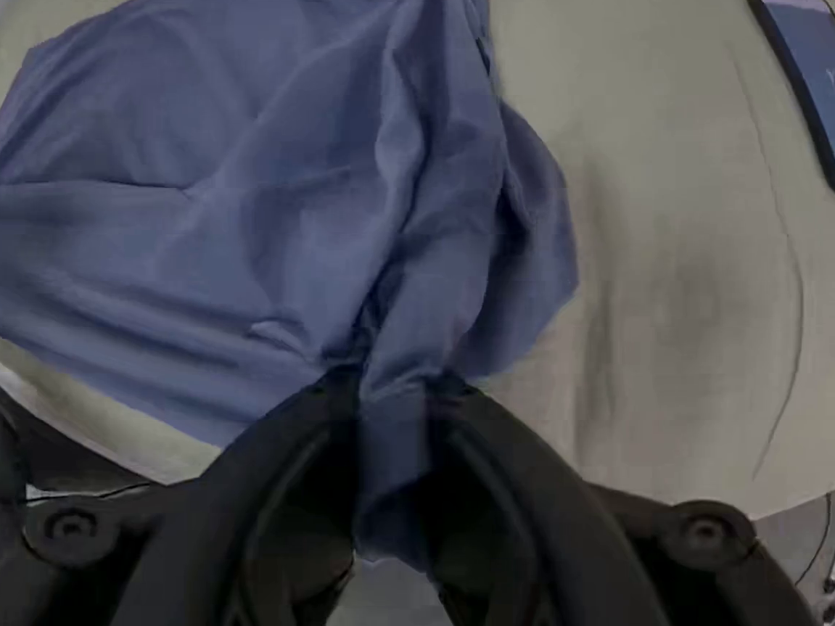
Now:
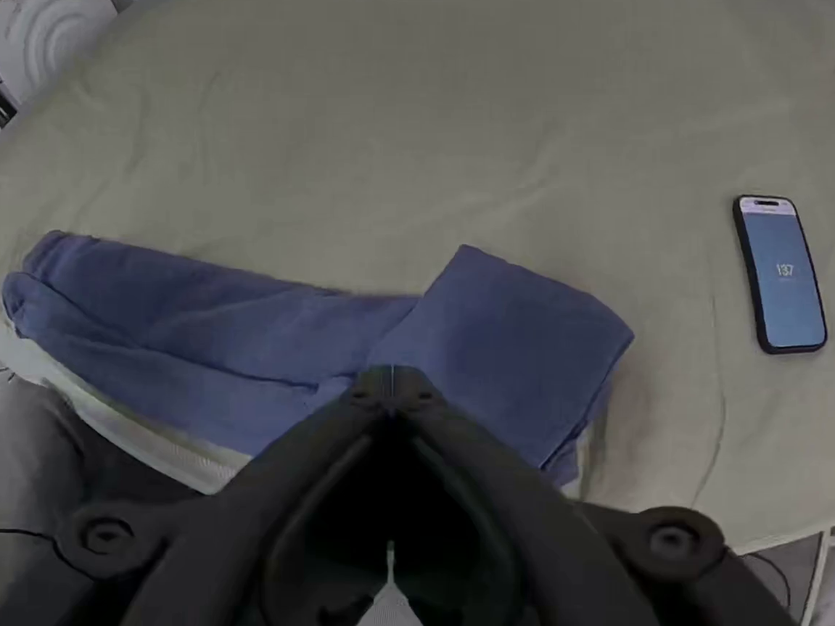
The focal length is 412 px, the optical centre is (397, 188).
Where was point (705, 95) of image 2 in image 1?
out of view
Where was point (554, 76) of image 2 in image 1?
out of view
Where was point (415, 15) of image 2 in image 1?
out of view
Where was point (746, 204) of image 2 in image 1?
out of view
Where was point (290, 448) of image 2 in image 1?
on the gripper
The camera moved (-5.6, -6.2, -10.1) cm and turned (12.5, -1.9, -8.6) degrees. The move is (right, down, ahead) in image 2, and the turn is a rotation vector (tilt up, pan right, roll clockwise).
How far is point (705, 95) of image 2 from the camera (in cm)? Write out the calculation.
Match in image 1: out of view, so can't triangulate
Estimated depth ≈ 38.6 cm
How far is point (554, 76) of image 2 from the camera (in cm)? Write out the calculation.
Match in image 1: out of view, so can't triangulate
Estimated depth ≈ 45.2 cm
